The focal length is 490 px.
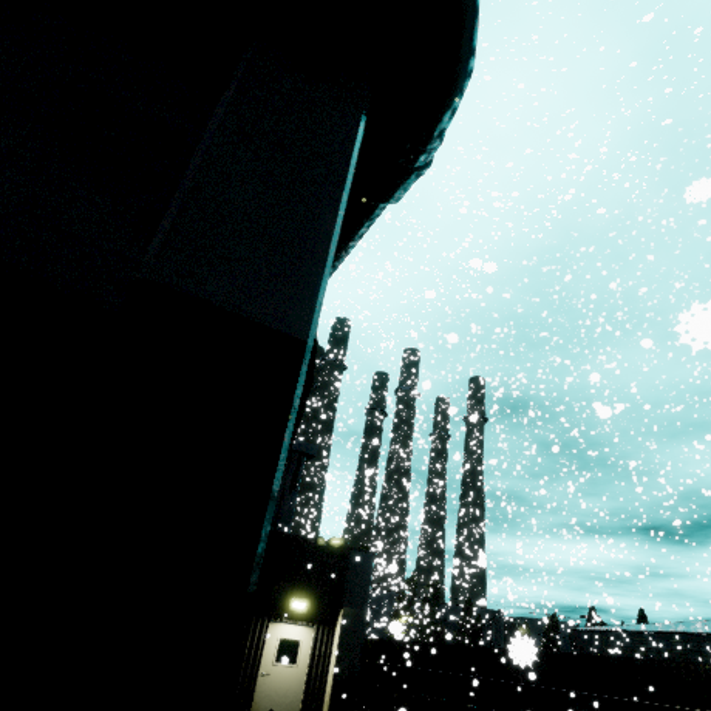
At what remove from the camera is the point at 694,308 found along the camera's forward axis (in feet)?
4.62

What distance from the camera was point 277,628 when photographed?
604 inches

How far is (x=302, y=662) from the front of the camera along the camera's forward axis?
15.2 m

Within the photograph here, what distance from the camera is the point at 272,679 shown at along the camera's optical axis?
1470 cm

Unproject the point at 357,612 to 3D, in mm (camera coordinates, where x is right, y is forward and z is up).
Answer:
(131, 16323, -8672)

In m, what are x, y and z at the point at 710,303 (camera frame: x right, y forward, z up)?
(1.06, 1.39, 0.15)

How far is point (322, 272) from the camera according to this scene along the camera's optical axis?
3.24 m

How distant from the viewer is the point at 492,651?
64.7ft

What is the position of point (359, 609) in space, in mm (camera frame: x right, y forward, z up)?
(184, 16384, -8601)

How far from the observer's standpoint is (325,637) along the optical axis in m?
15.8

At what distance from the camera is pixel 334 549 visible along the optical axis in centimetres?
1711

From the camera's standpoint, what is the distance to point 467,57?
4.93 m
